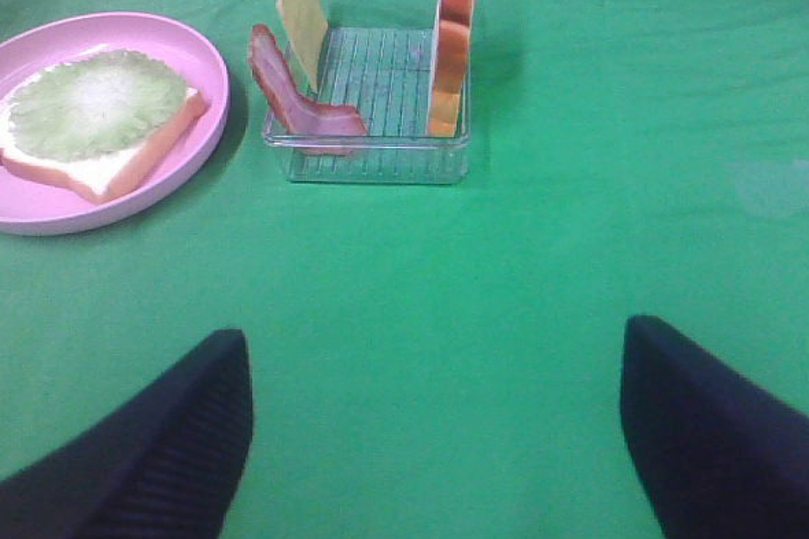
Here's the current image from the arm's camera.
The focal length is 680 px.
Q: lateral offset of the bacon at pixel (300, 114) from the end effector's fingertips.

3.3 inches left

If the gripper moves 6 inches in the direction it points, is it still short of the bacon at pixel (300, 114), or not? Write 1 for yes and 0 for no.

1

